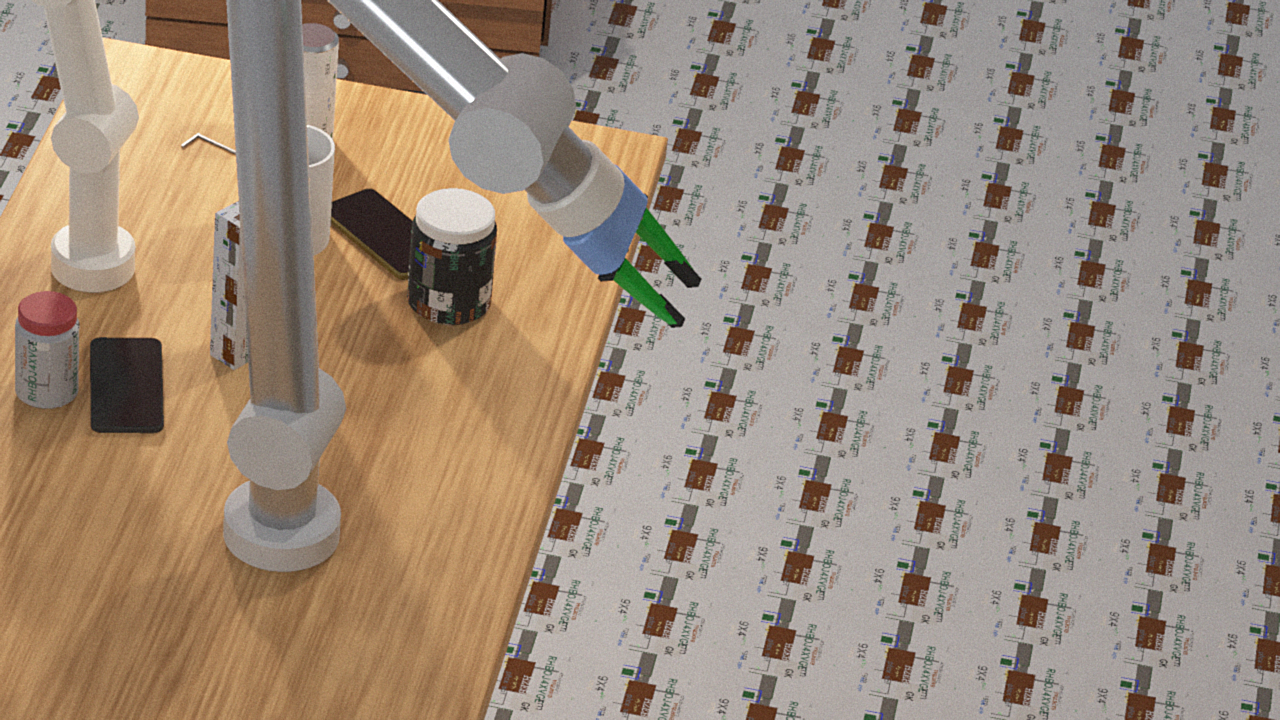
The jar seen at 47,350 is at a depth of 418 centimetres.
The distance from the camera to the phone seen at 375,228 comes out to 450 centimetres.
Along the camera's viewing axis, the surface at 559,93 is 365 centimetres out.
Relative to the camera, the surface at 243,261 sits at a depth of 391 centimetres.
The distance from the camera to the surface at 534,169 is 362 centimetres.
